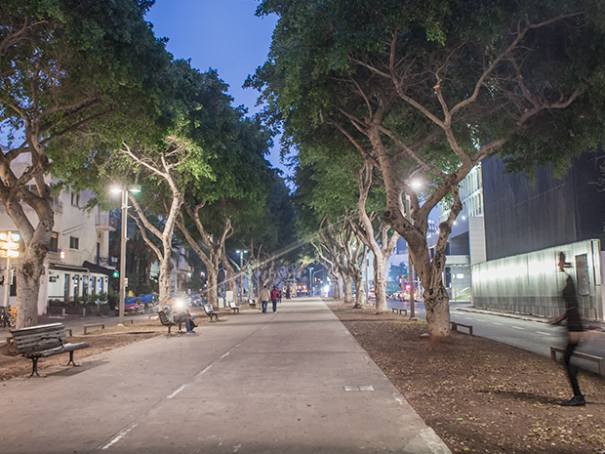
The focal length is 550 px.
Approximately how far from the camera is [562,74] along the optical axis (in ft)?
44.4

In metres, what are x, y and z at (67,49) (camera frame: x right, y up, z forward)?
(-5.97, 4.52, 13.60)

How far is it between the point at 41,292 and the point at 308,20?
116ft

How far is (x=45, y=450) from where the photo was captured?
5491mm

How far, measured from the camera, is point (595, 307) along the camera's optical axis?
87.4ft

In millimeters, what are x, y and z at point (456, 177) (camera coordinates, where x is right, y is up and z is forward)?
(3970, 1291, 14295)

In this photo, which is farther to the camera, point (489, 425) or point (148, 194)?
point (148, 194)

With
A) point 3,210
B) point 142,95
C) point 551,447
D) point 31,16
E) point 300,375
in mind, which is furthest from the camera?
point 3,210

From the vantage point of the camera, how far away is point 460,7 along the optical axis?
12.2 metres

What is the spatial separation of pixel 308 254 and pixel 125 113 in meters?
56.2

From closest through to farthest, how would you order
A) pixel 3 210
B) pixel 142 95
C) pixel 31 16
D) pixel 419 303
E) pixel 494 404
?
pixel 494 404 < pixel 31 16 < pixel 142 95 < pixel 3 210 < pixel 419 303

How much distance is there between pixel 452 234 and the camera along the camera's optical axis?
6916cm

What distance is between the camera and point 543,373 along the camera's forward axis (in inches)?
392

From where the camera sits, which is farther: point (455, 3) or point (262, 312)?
point (262, 312)

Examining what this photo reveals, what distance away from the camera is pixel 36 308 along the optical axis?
14.4m

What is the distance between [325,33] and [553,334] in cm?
1395

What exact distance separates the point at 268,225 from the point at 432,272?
31617 millimetres

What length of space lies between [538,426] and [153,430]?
14.4 ft

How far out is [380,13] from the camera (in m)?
12.8

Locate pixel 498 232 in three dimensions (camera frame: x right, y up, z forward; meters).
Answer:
(15.38, -0.46, 43.65)

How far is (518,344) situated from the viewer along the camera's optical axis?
1654 cm

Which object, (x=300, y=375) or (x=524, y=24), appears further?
(x=524, y=24)

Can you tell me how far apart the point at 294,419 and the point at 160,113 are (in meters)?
11.8
